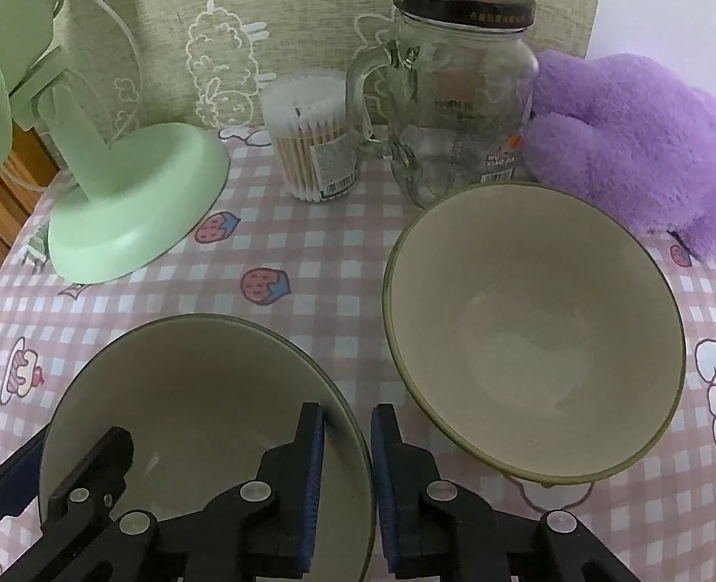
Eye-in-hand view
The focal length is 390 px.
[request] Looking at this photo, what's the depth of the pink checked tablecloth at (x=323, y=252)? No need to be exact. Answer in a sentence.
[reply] The pink checked tablecloth at (x=323, y=252) lies at roughly 0.23 metres from the camera.
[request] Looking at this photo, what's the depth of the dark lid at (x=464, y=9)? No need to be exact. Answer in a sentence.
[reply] The dark lid at (x=464, y=9) lies at roughly 0.13 metres from the camera.
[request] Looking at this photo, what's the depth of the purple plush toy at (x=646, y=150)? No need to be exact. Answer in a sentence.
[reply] The purple plush toy at (x=646, y=150) lies at roughly 0.19 metres from the camera.
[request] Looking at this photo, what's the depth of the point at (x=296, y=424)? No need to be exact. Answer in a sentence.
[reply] The point at (x=296, y=424) lies at roughly 0.13 metres from the camera.
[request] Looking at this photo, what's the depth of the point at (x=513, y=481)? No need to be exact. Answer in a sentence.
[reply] The point at (x=513, y=481) lies at roughly 0.16 metres from the camera.
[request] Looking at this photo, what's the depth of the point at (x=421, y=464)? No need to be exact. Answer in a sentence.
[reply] The point at (x=421, y=464) lies at roughly 0.09 metres from the camera.
